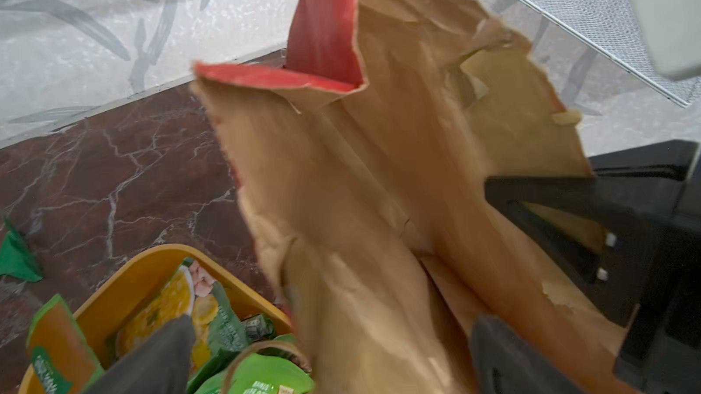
Would turning the camera right swing it toward or away from the yellow tray at [128, 292]?
(a) toward
(b) away from
(b) away from
Is a rightward sweep from the image centre the one that risks meeting the yellow tray at [128, 292]?
(a) yes
(b) no
(b) no
